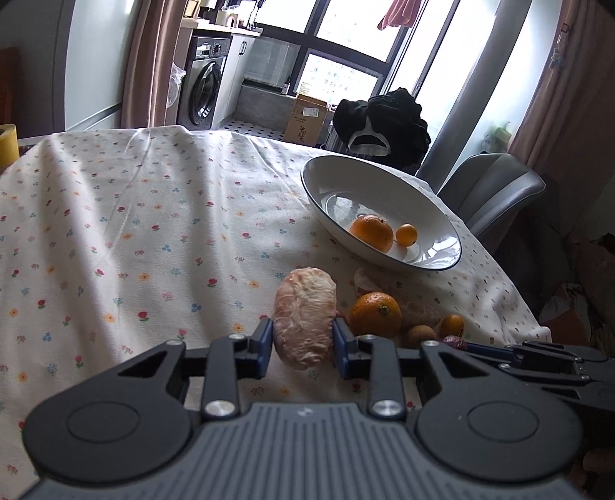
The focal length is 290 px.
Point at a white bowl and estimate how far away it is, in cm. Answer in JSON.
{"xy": [344, 188], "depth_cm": 35.5}
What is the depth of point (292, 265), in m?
0.241
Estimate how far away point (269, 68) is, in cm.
228.5
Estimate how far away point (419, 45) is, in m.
1.689
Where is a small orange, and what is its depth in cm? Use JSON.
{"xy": [376, 315], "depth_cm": 19.0}
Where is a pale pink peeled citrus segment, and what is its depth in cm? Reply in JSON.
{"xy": [304, 306], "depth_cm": 13.7}
